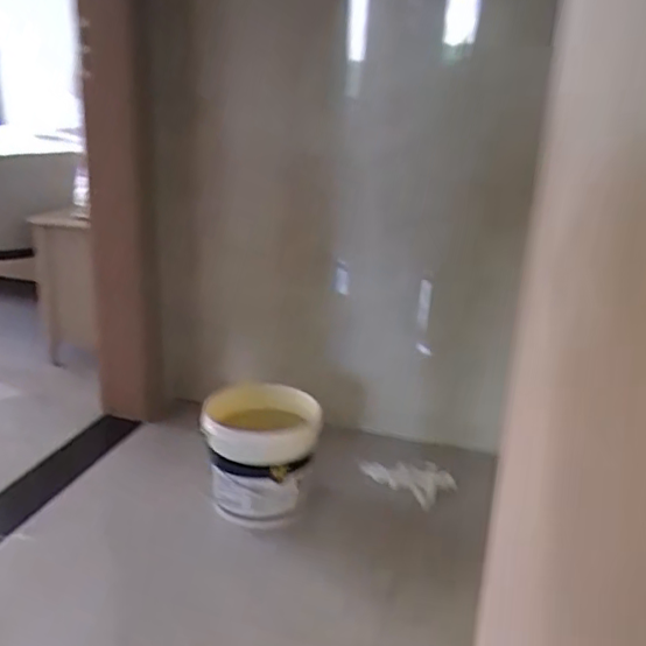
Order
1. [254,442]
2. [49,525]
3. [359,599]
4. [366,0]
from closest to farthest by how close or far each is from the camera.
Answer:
1. [359,599]
2. [254,442]
3. [49,525]
4. [366,0]

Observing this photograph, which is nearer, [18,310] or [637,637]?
[637,637]

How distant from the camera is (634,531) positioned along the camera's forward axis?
66.4 cm

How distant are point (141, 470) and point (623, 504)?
4.482 feet

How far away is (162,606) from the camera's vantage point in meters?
1.41

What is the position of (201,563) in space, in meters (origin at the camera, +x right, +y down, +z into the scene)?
(-0.261, 0.515, 1.484)

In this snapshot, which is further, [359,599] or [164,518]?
[164,518]

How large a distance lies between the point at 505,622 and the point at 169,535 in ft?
3.33

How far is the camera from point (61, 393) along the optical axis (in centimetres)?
213.4

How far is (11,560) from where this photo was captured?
5.120 feet

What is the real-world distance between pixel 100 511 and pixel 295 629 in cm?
64.9

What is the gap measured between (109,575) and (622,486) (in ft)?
4.06

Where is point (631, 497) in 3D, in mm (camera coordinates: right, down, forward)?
(288, 163, 647)

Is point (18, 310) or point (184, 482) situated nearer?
point (184, 482)

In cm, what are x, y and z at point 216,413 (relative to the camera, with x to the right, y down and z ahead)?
(-25.6, 21.7, 166.2)

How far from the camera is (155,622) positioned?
1381 millimetres

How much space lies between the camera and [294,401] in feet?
5.37

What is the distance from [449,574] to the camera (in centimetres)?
128.5

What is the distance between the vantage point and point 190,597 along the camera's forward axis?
4.643 feet

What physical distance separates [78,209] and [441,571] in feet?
4.86

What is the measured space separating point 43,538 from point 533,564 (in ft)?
4.24

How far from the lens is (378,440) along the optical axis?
201.8cm

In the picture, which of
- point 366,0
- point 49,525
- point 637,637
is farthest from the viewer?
point 366,0
